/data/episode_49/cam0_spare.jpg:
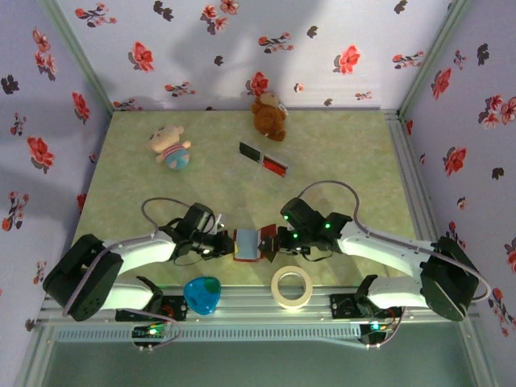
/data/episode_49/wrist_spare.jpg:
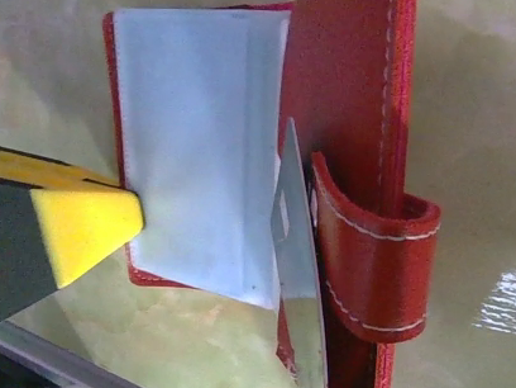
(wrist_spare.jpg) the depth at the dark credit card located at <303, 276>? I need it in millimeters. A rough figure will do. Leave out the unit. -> 97
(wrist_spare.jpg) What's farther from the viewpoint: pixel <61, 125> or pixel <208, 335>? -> pixel <61, 125>
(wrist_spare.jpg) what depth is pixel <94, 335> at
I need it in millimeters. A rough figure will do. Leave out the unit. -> 270
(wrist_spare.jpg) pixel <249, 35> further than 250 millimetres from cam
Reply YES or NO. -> NO
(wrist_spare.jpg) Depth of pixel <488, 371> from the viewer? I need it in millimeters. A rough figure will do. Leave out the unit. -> 136
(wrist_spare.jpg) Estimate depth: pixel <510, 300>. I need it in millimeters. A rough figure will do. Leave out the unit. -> 129
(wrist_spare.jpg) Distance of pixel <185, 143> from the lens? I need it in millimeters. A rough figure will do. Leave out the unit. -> 175
